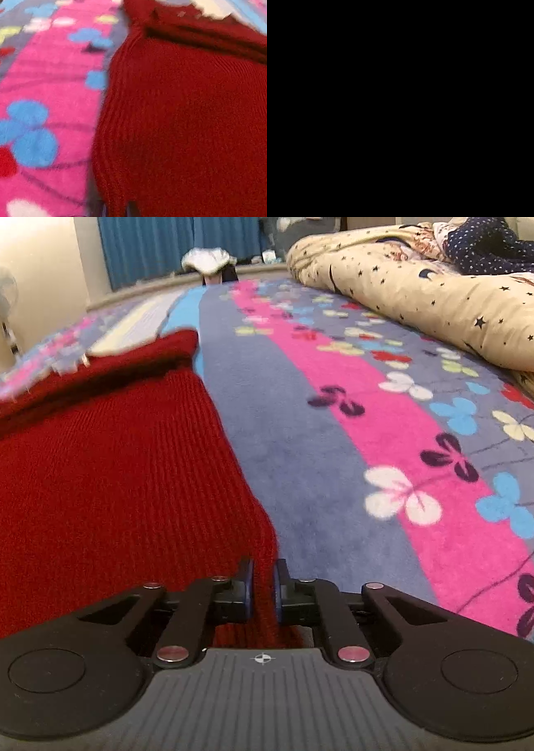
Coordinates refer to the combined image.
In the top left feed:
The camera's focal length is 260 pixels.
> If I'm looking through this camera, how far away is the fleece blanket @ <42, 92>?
25.1cm.
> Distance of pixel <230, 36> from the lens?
40.9cm.
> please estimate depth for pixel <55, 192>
17.4cm.
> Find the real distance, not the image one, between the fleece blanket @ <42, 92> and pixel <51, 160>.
8.6cm.
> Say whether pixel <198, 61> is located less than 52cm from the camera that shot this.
Yes.
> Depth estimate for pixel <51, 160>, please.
19.4cm.
